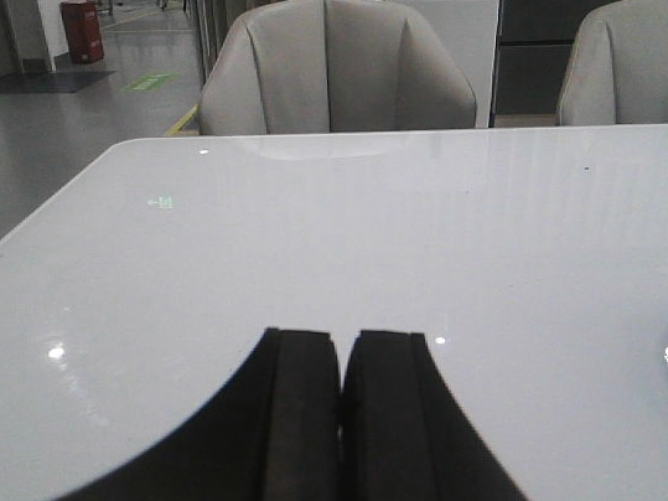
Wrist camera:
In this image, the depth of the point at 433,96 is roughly 1032 mm.
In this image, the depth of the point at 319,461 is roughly 80 mm.
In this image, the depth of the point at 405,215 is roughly 610 mm.
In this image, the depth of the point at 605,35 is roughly 973 mm.
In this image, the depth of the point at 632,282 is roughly 476 mm.
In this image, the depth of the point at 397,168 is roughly 734 mm.
